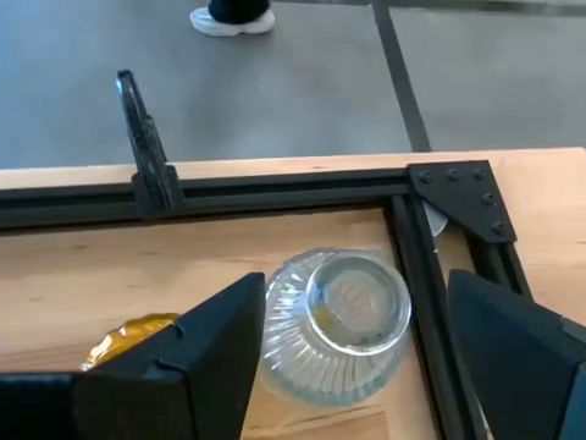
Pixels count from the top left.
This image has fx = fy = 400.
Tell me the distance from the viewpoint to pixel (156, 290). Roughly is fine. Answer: 24 centimeters
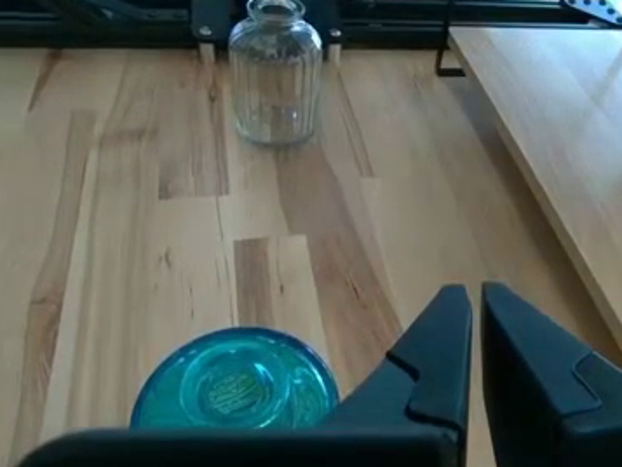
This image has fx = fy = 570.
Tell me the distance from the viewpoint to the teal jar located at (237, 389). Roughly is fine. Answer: 20 centimeters
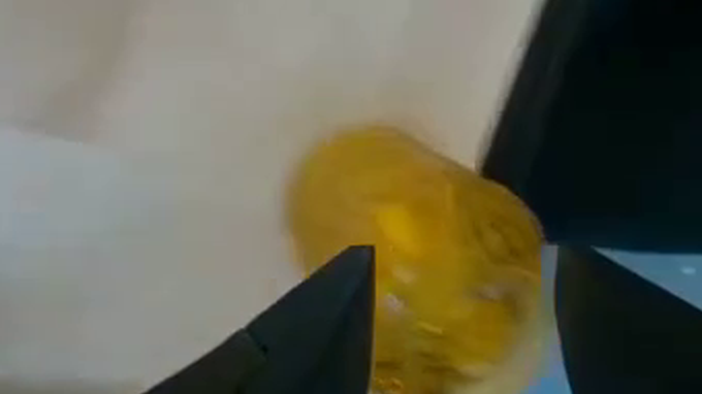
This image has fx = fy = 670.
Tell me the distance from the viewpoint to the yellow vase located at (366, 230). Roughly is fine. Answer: 21 centimeters
